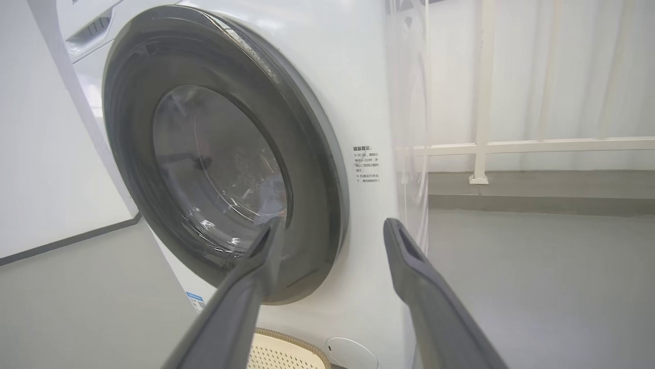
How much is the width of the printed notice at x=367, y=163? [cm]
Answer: 3.0 cm
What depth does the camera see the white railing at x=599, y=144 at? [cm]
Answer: 88.5 cm
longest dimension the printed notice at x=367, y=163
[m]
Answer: 0.046 m
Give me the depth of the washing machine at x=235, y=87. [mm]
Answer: 304 mm
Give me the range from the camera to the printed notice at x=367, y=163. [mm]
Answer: 303 mm
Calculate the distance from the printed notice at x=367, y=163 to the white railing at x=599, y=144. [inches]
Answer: 45.2 in
